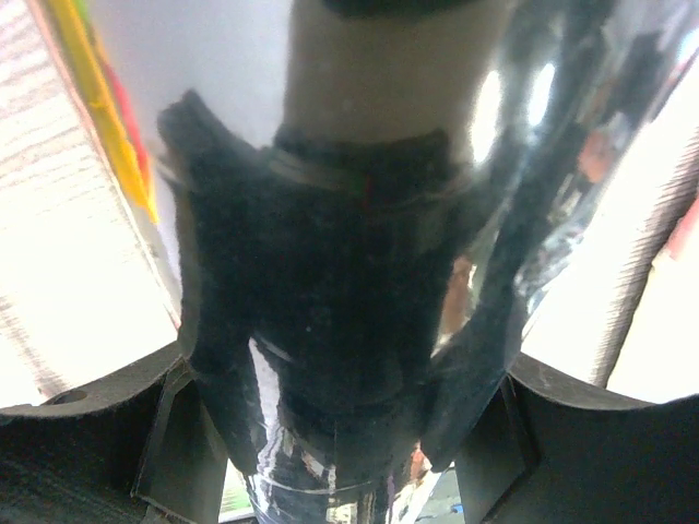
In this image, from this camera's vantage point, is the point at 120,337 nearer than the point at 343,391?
No

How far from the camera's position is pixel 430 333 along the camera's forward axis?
0.060m

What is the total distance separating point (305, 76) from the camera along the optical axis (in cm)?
4.2

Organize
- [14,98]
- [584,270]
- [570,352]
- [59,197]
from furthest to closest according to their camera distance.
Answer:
[570,352] > [584,270] > [59,197] > [14,98]

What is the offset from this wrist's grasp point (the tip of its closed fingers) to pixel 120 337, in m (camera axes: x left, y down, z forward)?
(0.104, 0.016, 0.050)

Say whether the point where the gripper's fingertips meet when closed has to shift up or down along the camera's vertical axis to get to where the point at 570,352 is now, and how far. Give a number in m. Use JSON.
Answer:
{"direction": "down", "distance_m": 0.026}

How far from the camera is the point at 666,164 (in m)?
0.151

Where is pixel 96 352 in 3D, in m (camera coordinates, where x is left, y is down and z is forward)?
(0.122, 0.042, 0.204)

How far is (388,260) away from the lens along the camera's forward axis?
0.052 m

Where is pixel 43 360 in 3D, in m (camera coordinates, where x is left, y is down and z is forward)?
(0.151, 0.047, 0.208)

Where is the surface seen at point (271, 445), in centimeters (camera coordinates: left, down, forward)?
(1.4, 3.2, 7.6)

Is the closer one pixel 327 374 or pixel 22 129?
pixel 327 374

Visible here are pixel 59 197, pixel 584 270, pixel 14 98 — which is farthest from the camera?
pixel 584 270

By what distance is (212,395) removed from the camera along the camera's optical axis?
7.4 cm

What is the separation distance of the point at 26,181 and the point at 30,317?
7.3 centimetres

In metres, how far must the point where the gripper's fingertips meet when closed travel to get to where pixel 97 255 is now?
0.101

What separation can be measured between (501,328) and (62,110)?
0.472 feet

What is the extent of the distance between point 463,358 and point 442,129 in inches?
1.44

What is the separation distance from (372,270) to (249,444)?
47 millimetres

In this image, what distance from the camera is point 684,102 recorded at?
13.8 centimetres

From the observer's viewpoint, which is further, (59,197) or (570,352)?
(570,352)

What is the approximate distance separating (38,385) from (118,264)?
0.104m

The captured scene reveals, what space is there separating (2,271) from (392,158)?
0.633ft

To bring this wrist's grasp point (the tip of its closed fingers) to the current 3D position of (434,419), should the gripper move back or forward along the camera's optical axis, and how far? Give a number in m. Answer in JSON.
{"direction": "back", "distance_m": 0.074}

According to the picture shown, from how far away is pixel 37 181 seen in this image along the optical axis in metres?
0.147

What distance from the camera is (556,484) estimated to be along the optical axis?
0.135 feet

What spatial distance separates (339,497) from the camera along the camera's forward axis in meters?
0.085
